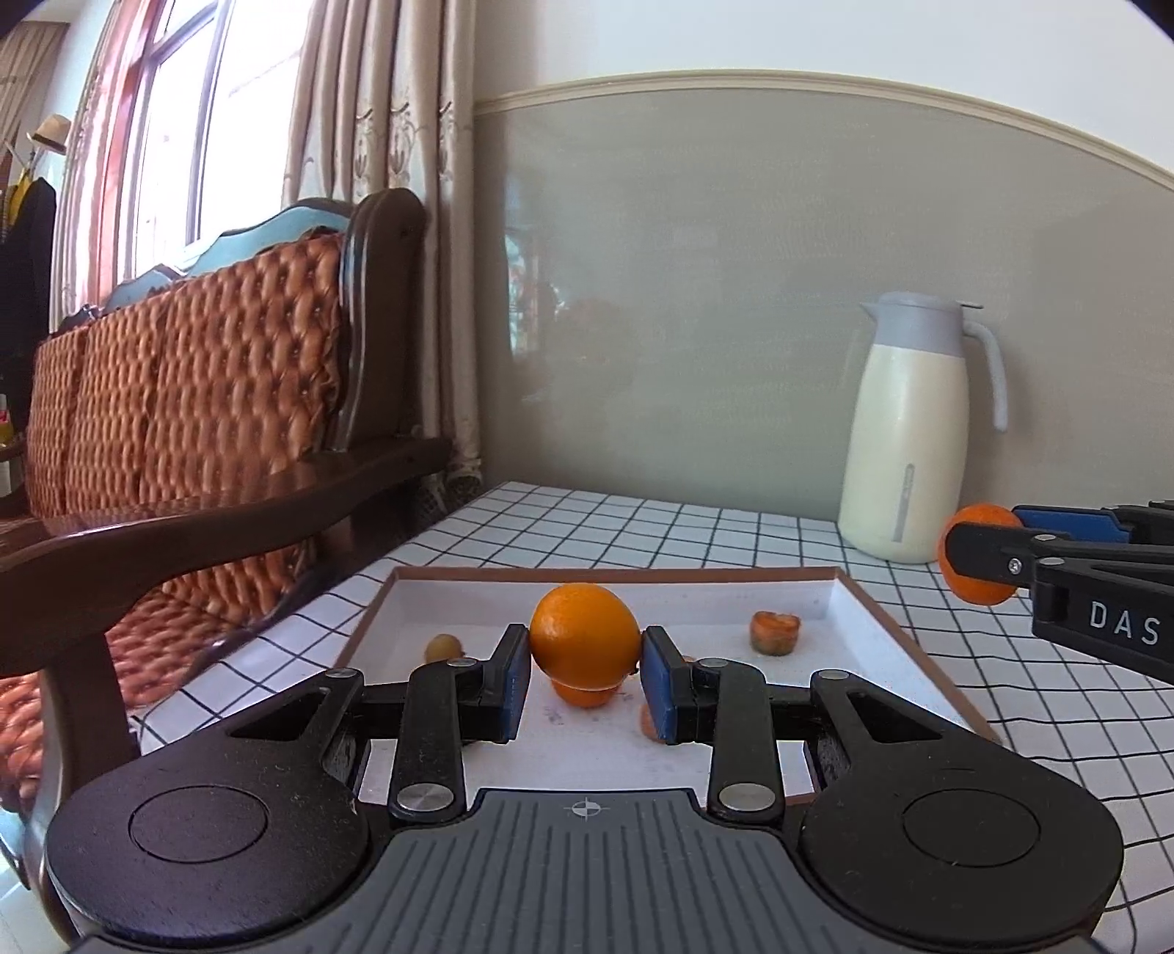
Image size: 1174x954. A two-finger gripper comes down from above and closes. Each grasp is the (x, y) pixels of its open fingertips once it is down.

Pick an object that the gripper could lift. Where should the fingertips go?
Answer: [[733, 643], [812, 648]]

